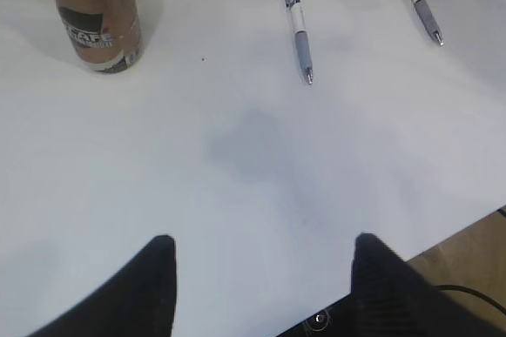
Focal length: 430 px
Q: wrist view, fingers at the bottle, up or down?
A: up
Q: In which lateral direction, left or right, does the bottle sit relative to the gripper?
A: left
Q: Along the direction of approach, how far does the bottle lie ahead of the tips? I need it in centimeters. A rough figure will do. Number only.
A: 21
